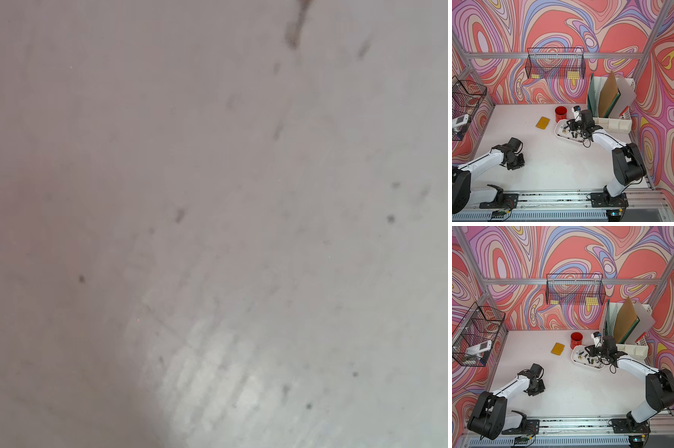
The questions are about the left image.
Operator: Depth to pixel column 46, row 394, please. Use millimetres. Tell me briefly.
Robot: The z-distance from the camera to pixel column 46, row 394 is 73mm.
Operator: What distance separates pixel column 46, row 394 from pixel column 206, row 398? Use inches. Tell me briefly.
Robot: Pixel column 46, row 394 and pixel column 206, row 398 sit about 1.0in from each other.
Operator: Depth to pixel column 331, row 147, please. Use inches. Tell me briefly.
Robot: Pixel column 331, row 147 has a depth from the camera of 3.0in.
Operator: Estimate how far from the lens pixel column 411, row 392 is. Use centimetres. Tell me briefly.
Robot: From where the picture was taken, pixel column 411, row 392 is about 9.7cm away.
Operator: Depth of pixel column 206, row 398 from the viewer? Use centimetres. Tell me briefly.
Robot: Seen from the camera, pixel column 206, row 398 lies at a depth of 8.4cm.
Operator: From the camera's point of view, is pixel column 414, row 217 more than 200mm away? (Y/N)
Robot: N
